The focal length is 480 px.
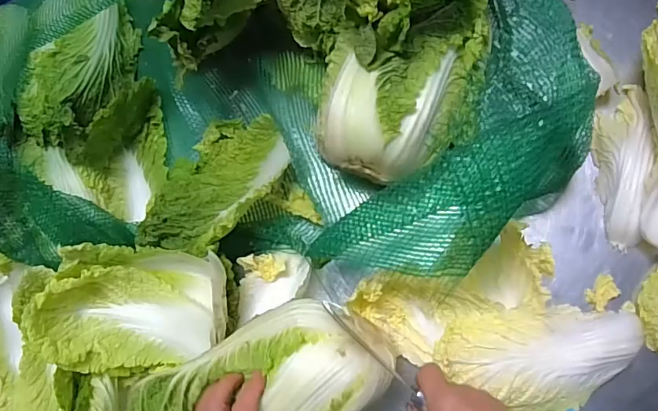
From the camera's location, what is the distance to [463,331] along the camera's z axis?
1.393 feet

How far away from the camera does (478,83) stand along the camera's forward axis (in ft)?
1.474

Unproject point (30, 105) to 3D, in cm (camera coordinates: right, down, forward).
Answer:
(-39.2, -15.3, 54.4)

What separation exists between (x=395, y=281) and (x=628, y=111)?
1.044ft

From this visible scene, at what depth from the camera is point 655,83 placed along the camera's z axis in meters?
0.385

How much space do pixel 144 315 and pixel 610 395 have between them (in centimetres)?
52.6

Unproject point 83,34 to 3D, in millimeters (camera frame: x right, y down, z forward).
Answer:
(-335, -253, 579)

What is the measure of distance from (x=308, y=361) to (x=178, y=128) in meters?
0.352

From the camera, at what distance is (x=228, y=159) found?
1.815 feet

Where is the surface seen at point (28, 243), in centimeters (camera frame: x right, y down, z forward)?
(-39.1, 3.0, 53.9)

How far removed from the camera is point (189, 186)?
0.539m

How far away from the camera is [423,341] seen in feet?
1.488

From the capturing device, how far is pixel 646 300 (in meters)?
0.402

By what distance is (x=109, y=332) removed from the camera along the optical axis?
0.521 meters

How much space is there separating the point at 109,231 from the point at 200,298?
0.438 ft

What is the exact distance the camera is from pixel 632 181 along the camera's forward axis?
42.4cm
